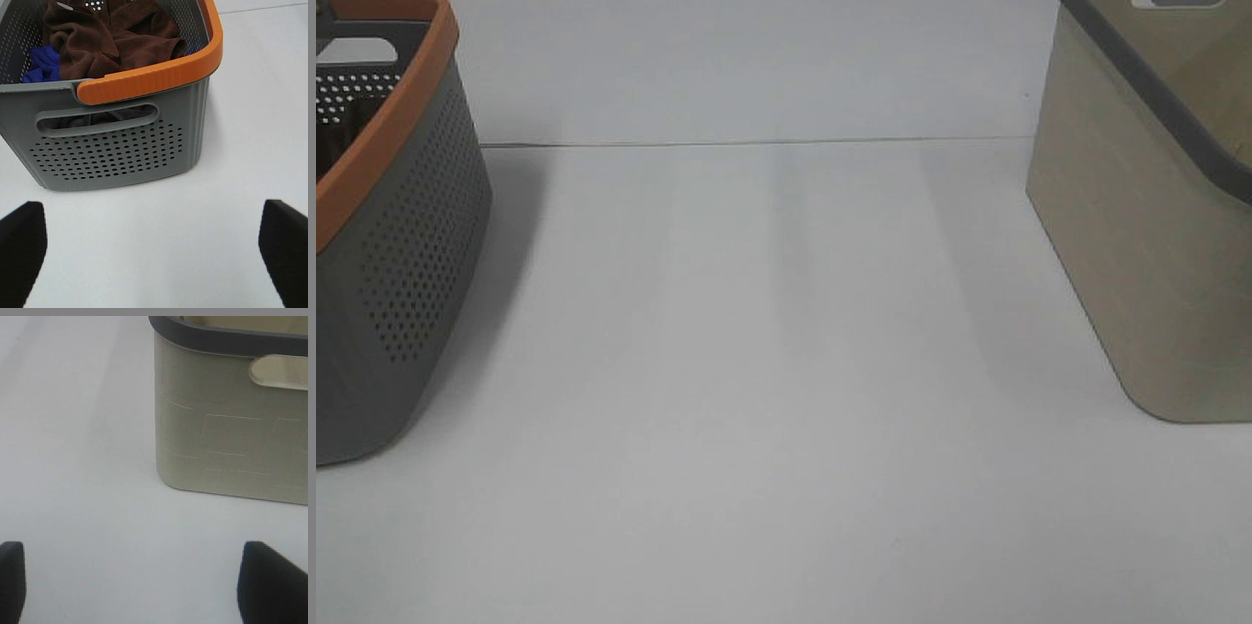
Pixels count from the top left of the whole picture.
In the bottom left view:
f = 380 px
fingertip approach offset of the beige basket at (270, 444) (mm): 227
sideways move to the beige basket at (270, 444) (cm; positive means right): 12.9
